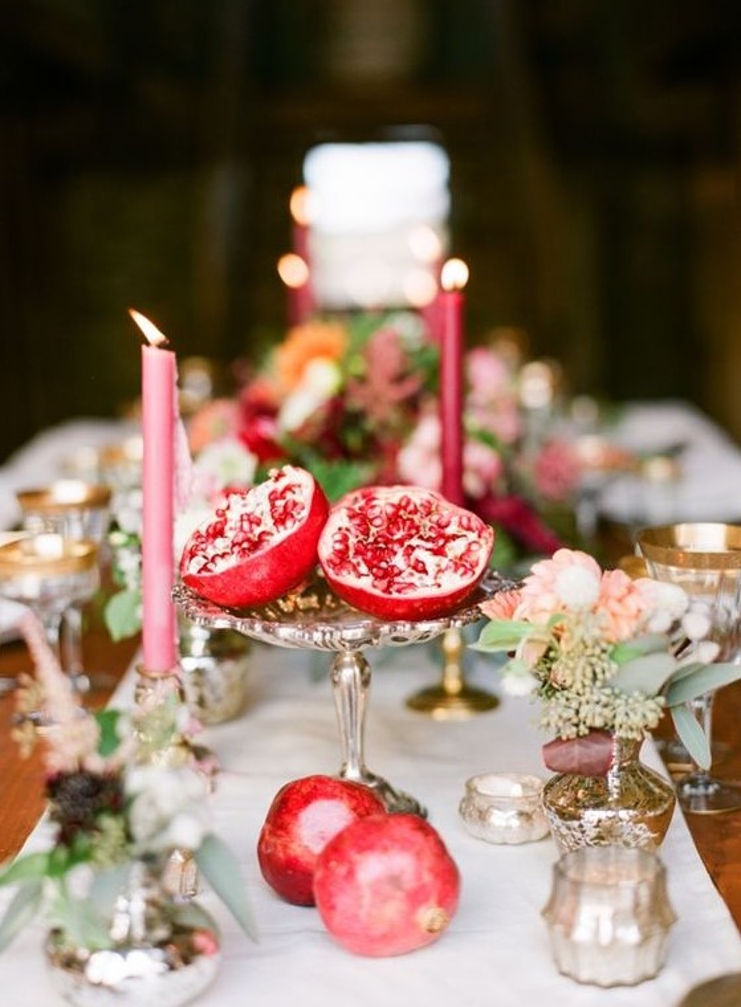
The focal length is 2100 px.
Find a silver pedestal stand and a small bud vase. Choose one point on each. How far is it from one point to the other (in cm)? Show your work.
Silver pedestal stand: pixel (349, 655), depth: about 116.2 cm
Small bud vase: pixel (610, 804), depth: about 107.5 cm
Offset across the image: about 15.2 cm
Depth offset = 116.2 - 107.5 = 8.7 cm
Straight-line distance = sqrt(offset across the image^2 + depth offset^2) = sqrt(15.2^2 + 8.7^2) = 17.5 cm
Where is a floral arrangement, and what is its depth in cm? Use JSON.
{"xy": [365, 437], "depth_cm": 175.3}
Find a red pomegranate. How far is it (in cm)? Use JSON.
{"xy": [403, 551], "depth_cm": 112.9}
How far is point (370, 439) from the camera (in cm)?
175.6
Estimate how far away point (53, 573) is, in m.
1.255
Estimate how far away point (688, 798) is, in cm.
122.1
